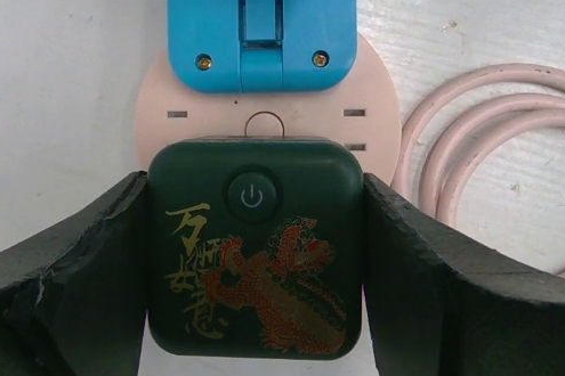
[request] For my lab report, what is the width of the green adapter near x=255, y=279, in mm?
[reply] Roughly 53 millimetres.
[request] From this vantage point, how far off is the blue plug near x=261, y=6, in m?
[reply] Approximately 0.169 metres.
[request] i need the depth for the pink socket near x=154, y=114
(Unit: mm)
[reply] It's 193 millimetres away.
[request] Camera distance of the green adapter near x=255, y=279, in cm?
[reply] That's 12.2 centimetres.
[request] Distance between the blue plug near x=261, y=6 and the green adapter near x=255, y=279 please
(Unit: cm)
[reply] Just about 9.1 centimetres.
